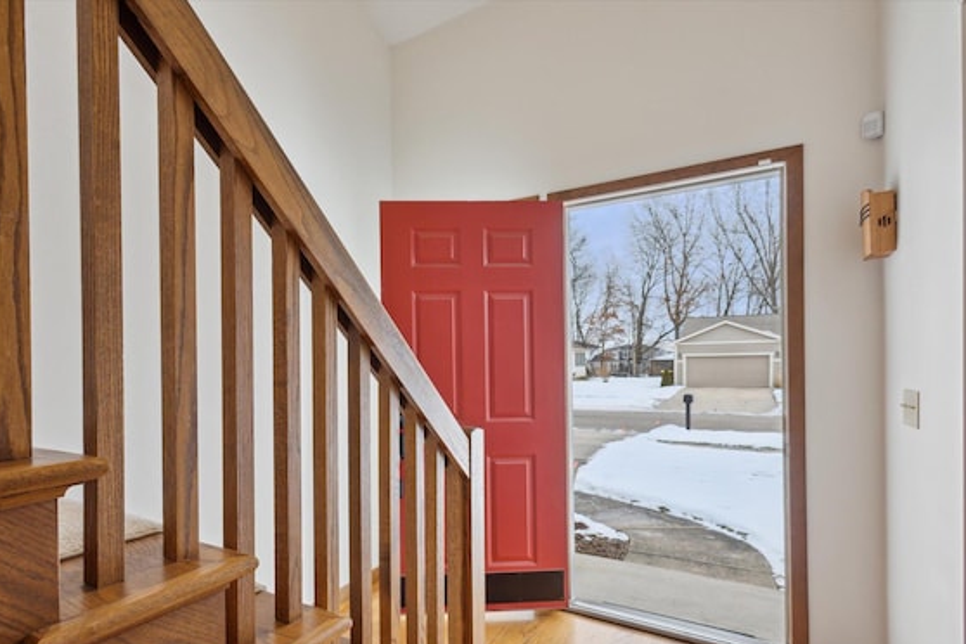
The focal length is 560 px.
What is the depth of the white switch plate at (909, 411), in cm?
175.1
